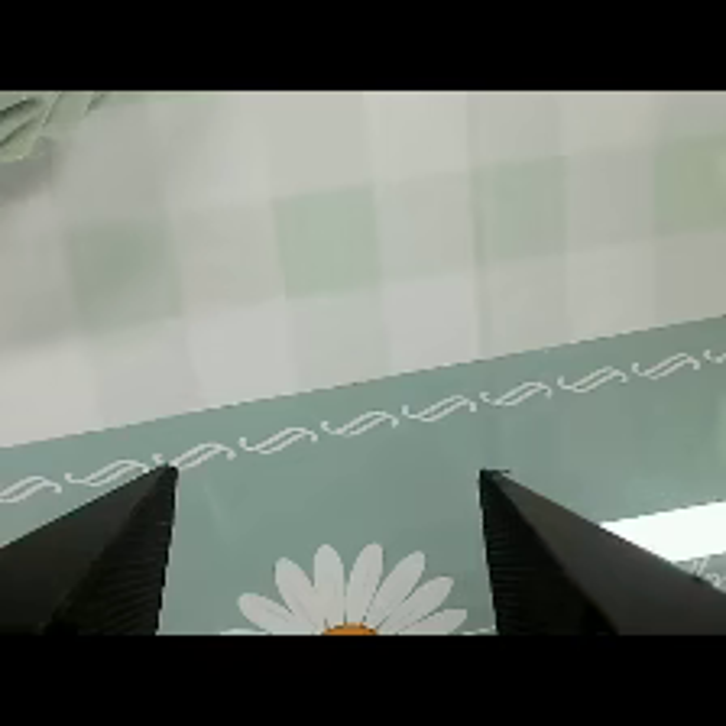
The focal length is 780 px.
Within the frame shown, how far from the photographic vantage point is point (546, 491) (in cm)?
35.0

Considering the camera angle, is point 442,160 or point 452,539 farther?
point 452,539

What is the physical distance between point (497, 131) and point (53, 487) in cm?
22.2

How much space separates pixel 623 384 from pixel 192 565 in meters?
0.202

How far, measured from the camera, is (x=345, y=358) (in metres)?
0.314

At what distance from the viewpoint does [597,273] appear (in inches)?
12.74

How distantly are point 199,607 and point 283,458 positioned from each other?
76mm

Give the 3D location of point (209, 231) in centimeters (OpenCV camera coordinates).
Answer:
(-4.8, -5.3, 28.9)

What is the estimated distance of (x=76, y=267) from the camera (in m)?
0.285

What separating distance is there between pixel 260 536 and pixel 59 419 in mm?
95

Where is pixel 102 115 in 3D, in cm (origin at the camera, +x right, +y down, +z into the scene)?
(-8.2, -9.1, 27.1)

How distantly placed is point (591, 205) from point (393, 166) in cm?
8.4

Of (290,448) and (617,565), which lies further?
(290,448)

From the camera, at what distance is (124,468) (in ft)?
1.018

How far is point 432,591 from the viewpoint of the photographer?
35.4cm

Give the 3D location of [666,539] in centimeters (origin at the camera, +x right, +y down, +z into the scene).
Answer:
(15.6, 7.8, 37.1)

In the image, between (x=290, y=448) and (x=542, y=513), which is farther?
(x=290, y=448)

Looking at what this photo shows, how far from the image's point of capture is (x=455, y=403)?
32.9 centimetres

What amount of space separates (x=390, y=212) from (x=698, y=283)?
0.461 ft

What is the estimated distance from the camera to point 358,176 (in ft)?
0.963

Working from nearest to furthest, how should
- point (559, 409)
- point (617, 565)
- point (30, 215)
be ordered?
point (617, 565)
point (30, 215)
point (559, 409)

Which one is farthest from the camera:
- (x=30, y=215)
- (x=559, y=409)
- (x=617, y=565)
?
(x=559, y=409)

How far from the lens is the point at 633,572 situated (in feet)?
0.283
